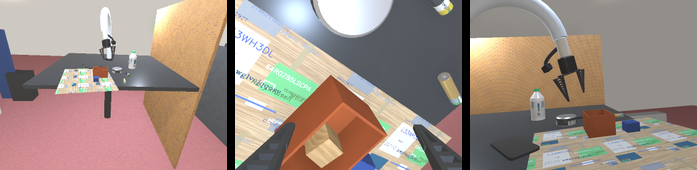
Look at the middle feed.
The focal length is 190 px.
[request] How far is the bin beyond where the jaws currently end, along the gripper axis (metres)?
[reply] Around 0.116 m.
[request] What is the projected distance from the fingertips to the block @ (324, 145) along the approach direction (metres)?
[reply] Around 0.075 m.
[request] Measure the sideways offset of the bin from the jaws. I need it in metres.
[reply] 0.005 m left.
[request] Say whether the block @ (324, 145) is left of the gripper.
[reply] Yes.
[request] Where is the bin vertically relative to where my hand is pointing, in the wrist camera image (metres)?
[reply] 0.100 m down.
